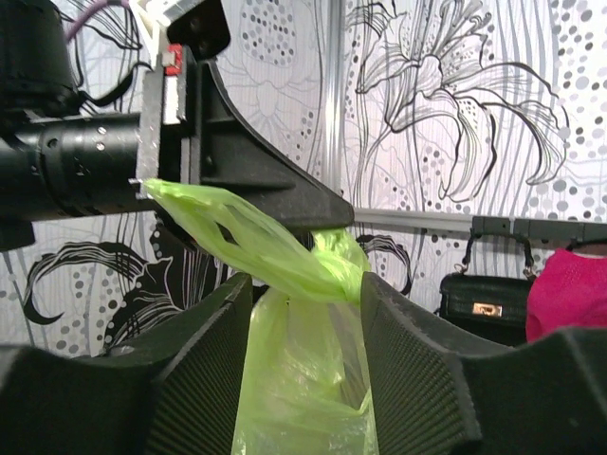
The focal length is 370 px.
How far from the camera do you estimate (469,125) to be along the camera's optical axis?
0.661m

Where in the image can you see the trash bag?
(303, 379)

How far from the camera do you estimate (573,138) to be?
1.790ft

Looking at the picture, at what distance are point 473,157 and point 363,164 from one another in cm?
25.9

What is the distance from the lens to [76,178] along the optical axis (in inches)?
7.45

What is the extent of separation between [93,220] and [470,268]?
65.8 cm

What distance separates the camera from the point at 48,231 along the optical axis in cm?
57.5

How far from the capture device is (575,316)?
41.2 cm

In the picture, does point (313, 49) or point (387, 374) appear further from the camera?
point (313, 49)

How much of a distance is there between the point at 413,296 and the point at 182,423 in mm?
758

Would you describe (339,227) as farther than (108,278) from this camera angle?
No

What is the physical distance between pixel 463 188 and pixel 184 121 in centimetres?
61.1

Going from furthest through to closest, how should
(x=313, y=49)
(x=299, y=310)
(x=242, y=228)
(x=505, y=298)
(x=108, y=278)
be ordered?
(x=313, y=49) > (x=108, y=278) > (x=505, y=298) > (x=299, y=310) > (x=242, y=228)

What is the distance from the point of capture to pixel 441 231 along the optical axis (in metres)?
0.718

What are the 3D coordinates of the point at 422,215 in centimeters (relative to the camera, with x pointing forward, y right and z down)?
(72.9, 23.3, -3.4)

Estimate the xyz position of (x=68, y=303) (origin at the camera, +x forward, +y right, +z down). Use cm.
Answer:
(60.6, -39.3, 11.8)

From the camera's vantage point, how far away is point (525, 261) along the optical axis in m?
0.546

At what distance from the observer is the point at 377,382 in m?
0.109
